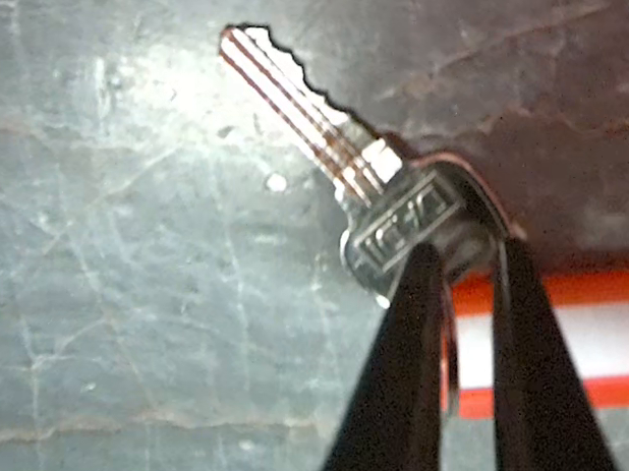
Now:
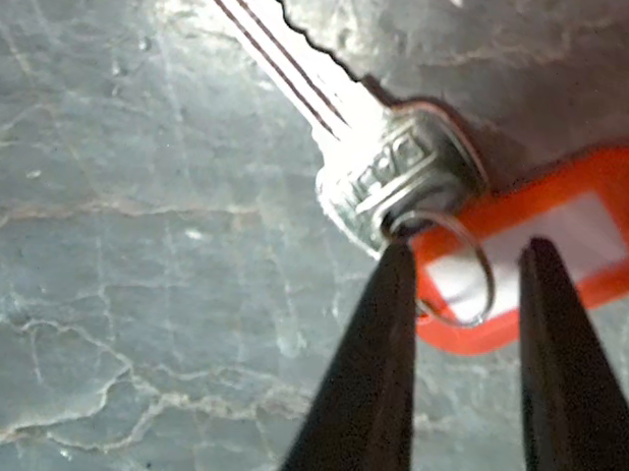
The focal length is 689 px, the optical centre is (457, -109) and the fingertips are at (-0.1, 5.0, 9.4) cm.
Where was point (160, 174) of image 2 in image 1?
[219, 388]
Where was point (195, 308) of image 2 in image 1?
out of view
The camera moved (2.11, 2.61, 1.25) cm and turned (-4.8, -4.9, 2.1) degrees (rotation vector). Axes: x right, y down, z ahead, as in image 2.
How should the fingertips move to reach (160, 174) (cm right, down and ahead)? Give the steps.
In image 1: (219, 388)
Lens distortion: small
Corrected for the turn = (219, 388) rotated by (4.8, 4.9, -2.1) degrees = (310, 301)
Parallax in x = 310 − 160 = 150 px
Pixels from centre = 310 − 457 = -147 px
Depth = (focal length × move right − pixels from centre × move ahead) ÷ parallax = (689 × 2.11 − (-147) × 1.25) ÷ 150 = (1453.79 − (-183.75)) ÷ 150 = 1637.54 ÷ 150 = 10.9 cm
Right of the camera ≈ -4.7 cm
Down from the camera ≈ 4.2 cm
Offset = (right, down, depth) − fingertips = (-4.7, 4.2, 10.9) − (-0.1, 5.0, 9.4) = (-4.6, -0.8, 1.5) cm
Between the fingers? no
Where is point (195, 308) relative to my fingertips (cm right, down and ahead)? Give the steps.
In image 1: out of view, so can't triangulate
Estimated depth ≈ 11.7 cm
Right of the camera ≈ -4.5 cm
Down from the camera ≈ 6.7 cm
Offset = (right, down, depth) − fingertips = (-4.5, 6.7, 11.7) − (-0.1, 5.0, 9.4) = (-4.4, 1.7, 2.3) cm
Between the fingers? no
